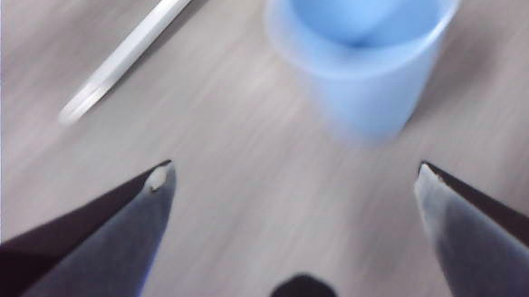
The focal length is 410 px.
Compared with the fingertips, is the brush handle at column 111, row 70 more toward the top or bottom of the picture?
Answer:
Top
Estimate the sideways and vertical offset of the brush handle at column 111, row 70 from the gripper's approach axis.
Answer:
5.5 in to the left / 1.0 in down
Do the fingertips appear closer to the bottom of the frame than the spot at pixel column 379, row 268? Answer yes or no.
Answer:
No
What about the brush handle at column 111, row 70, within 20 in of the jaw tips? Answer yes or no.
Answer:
Yes
